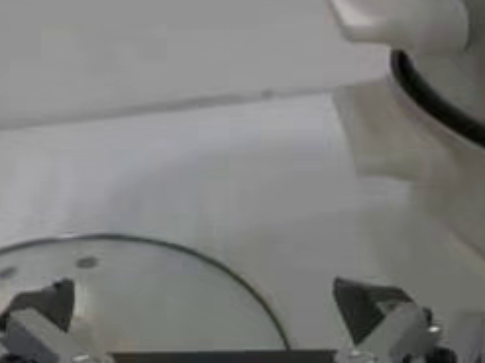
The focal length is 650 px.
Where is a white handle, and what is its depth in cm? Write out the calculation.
Pixel: (391, 6)
Opposite edges: (330, 4), (462, 4)
Span in pixels = 462 - 330 = 132 px
True span ≈ 5.1 cm
Distance = focal length · true span / span in pixels = 650 · 5.1 / 132 = 25.1 cm
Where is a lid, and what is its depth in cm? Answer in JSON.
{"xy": [163, 299], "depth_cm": 40.5}
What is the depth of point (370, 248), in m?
0.43
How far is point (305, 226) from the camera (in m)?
0.46
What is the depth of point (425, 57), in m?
0.28
